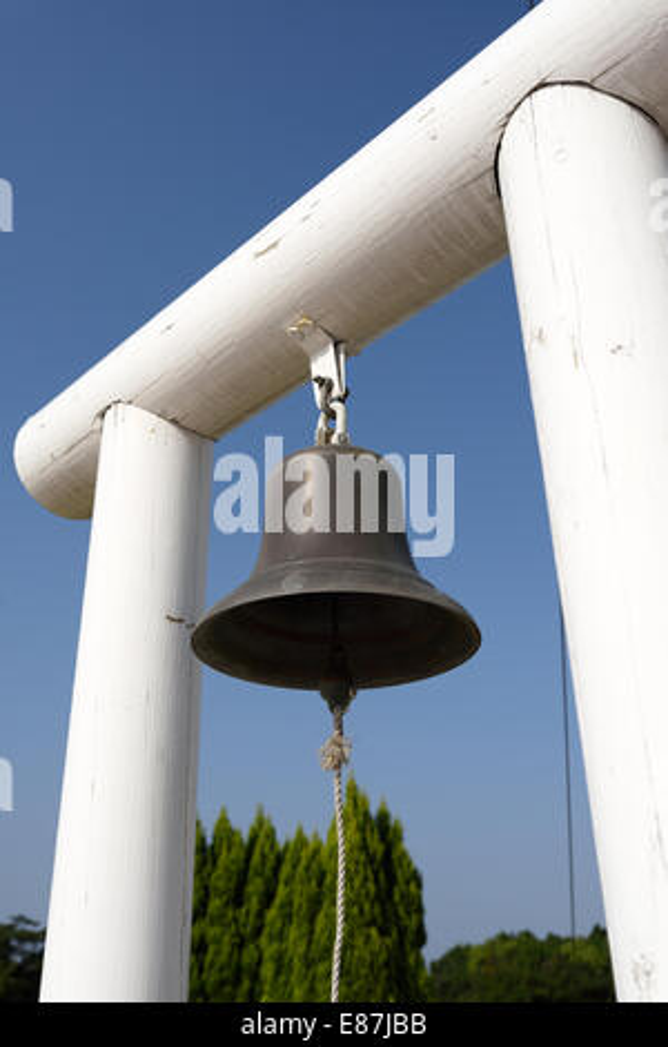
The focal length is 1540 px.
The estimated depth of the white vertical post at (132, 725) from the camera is 2.0 metres.
